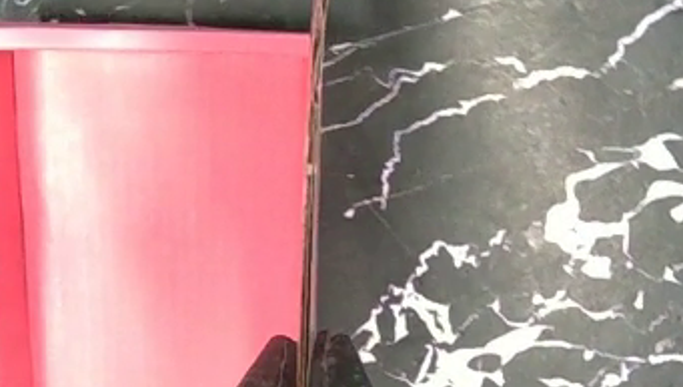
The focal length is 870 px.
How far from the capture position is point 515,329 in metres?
0.243

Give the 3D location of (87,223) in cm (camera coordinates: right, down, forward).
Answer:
(-7.1, 0.9, 24.4)

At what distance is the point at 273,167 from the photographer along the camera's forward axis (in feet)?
0.780

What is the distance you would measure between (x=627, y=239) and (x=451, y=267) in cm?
4.8

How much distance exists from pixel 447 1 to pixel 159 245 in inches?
4.04

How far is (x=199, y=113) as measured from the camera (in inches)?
9.30

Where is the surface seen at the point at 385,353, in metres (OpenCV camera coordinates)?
(0.013, 0.046, 0.248)

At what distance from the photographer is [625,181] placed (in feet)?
0.763

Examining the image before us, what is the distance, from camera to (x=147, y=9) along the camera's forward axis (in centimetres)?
23.3

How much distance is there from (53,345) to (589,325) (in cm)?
15.4

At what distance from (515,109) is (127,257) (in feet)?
0.376

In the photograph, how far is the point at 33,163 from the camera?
0.792ft

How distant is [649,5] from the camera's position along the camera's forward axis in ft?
0.731

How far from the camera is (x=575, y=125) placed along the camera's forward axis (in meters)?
0.231

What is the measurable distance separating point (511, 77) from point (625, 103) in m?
0.031

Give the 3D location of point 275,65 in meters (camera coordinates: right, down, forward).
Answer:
(-0.017, -0.033, 0.232)

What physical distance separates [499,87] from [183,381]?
12.3cm

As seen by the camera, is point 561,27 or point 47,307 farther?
point 47,307

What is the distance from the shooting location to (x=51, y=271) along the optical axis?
0.811 feet

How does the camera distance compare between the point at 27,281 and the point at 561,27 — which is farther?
the point at 27,281
